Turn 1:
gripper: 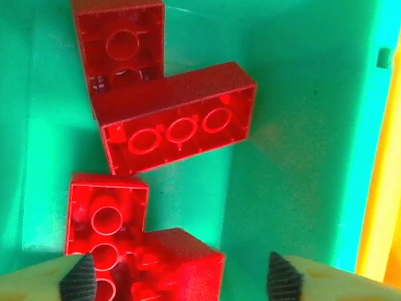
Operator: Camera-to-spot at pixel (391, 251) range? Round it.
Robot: 9in
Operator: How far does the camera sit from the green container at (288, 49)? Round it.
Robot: 5in
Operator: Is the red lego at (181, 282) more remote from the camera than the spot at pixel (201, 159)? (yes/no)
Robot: no
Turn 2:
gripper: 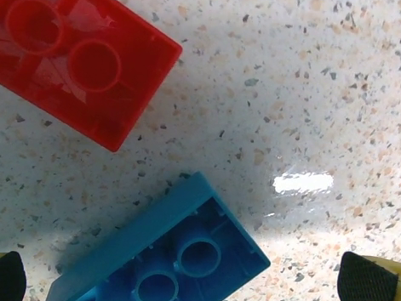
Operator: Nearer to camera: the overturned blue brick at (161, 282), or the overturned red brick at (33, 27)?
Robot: the overturned red brick
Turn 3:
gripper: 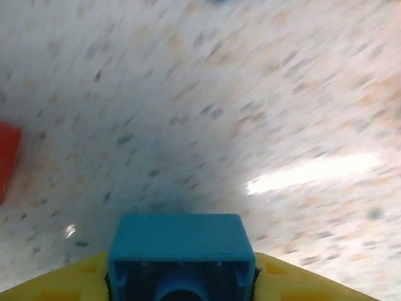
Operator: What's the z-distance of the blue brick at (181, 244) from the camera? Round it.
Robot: 3in
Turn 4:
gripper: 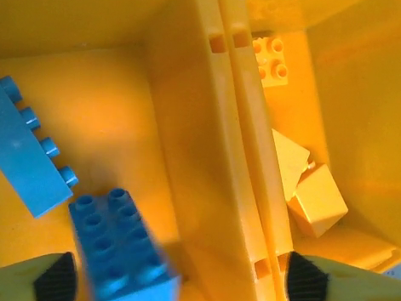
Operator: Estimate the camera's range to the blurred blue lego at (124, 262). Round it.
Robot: 5in
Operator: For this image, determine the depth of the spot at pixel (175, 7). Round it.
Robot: 5in
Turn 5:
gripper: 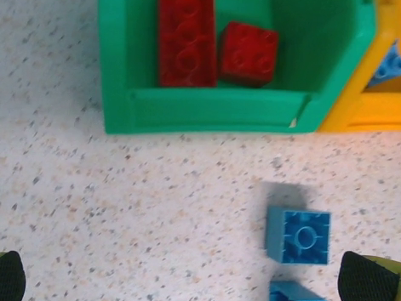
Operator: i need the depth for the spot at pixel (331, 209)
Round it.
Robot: 9in
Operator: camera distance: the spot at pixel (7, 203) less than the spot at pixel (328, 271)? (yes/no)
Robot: yes
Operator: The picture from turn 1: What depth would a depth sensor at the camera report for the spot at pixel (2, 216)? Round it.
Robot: 4in
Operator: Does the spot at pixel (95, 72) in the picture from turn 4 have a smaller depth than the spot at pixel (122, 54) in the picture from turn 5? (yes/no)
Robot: no
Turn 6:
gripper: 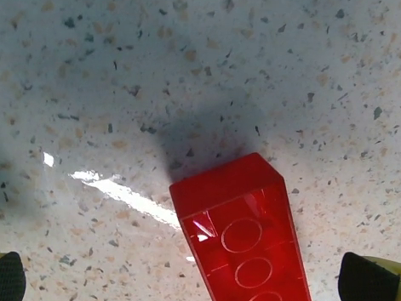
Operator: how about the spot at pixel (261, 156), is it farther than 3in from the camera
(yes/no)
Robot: yes
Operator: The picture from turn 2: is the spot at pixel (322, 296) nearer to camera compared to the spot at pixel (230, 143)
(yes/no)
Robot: no
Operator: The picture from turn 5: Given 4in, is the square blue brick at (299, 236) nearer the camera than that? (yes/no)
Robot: no
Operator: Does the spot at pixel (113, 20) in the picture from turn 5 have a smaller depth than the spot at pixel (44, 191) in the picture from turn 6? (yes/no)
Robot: no
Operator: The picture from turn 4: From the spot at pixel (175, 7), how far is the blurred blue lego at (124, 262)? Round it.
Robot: 4in
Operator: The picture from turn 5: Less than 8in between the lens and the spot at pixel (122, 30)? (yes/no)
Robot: yes
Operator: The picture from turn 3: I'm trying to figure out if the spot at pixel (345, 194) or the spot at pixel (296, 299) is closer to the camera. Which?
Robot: the spot at pixel (296, 299)
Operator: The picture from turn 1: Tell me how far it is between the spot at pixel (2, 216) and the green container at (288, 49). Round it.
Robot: 5in
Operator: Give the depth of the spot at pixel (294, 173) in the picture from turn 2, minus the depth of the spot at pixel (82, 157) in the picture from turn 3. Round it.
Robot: 1in
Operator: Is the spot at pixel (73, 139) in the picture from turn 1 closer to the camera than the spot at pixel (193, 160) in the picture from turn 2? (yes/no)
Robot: no
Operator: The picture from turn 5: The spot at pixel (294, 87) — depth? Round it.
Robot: 8in
